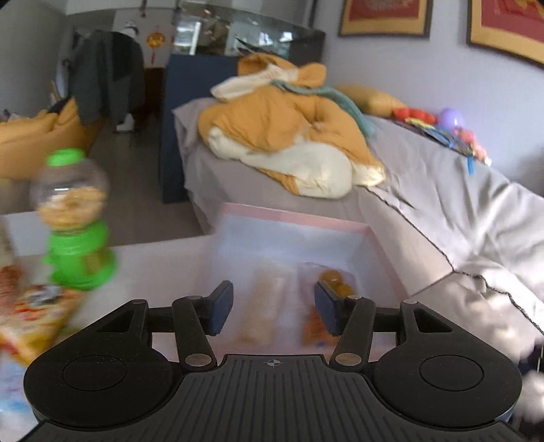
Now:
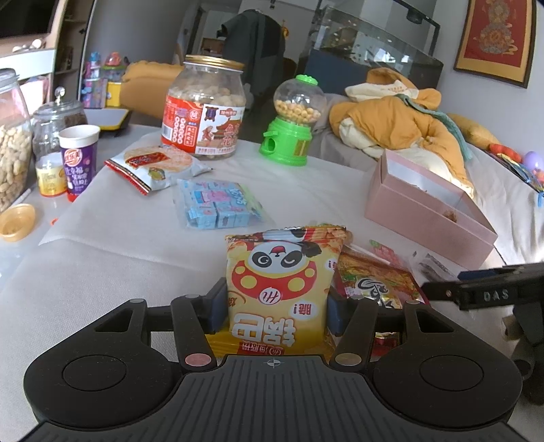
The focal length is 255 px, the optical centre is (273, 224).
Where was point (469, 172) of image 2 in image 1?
[375, 148]
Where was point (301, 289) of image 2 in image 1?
out of view
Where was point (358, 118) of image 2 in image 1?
[225, 124]
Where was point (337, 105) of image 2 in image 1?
[205, 111]
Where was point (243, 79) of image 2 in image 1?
[98, 113]
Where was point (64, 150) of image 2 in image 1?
out of view
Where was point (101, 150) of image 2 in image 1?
out of view
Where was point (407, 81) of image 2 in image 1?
[284, 61]
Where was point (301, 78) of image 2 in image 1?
[53, 160]
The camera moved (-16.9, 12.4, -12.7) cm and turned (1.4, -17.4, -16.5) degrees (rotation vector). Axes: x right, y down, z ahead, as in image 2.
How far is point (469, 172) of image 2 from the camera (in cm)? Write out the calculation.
In image 1: (375, 148)
Lens distortion: too large to triangulate
Estimated depth ≈ 90.5 cm
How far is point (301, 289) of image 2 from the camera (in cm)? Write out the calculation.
In image 1: out of view, so can't triangulate
Estimated depth ≈ 11.0 cm
